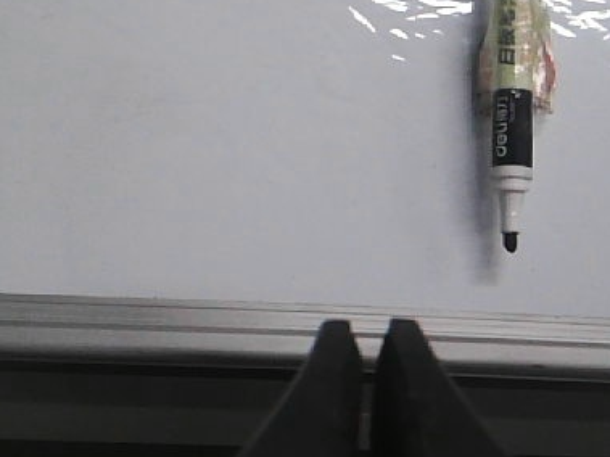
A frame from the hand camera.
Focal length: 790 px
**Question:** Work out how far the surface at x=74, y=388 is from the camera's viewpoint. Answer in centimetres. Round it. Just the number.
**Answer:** 29

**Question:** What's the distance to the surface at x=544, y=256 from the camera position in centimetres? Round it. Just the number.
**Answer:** 29

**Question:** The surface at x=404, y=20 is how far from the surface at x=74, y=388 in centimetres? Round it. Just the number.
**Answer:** 18

